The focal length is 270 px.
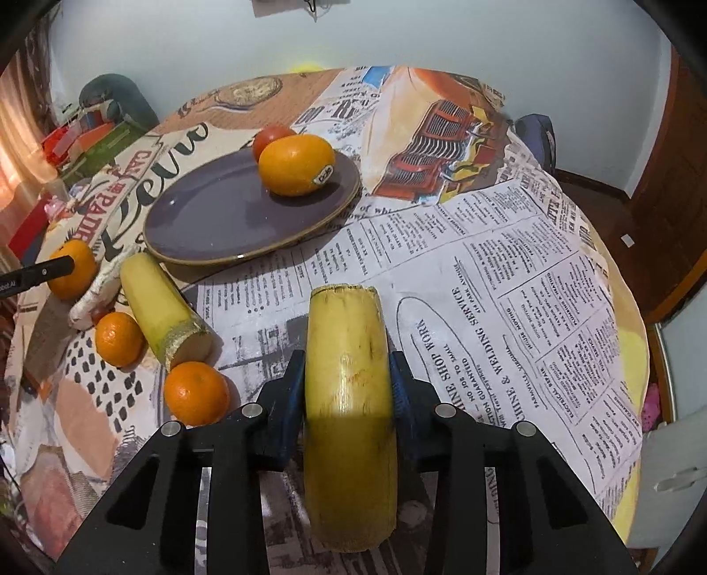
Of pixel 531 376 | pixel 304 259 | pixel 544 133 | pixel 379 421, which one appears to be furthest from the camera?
pixel 544 133

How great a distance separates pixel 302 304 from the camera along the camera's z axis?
0.158 meters

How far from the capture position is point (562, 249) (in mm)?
156

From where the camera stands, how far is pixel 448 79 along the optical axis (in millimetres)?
341

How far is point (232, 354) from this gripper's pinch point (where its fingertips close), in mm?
65

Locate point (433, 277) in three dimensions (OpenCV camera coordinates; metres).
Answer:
(0.052, -0.009, 0.157)

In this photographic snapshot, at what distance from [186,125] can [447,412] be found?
1.758 ft

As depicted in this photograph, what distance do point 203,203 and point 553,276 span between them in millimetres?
295

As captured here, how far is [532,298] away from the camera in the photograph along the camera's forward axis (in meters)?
0.142

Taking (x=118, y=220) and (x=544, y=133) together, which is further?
(x=544, y=133)

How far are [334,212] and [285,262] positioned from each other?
0.152 feet

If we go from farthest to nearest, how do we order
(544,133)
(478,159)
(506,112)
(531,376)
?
1. (506,112)
2. (544,133)
3. (478,159)
4. (531,376)

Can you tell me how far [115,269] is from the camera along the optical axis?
0.172 meters

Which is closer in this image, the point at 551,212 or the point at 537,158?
the point at 551,212

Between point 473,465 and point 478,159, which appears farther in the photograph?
point 478,159

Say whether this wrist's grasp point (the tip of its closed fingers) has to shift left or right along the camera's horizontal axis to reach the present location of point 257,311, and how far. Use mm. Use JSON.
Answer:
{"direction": "left", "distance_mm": 53}

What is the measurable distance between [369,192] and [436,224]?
0.062 m

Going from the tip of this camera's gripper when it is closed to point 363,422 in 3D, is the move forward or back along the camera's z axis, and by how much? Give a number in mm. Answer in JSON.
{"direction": "back", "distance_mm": 43}

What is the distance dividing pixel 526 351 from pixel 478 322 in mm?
33

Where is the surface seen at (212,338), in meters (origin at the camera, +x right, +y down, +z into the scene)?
(-0.076, 0.026, 0.142)

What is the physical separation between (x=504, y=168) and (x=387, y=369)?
24.2 cm

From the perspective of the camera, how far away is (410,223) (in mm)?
182

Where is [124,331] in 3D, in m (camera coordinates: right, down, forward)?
(-0.139, 0.025, 0.129)

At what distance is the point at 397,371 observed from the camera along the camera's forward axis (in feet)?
0.323

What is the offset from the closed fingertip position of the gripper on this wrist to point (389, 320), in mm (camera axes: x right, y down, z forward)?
(23, -21, 18)

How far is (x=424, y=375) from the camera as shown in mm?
127

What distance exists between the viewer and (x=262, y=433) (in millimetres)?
70
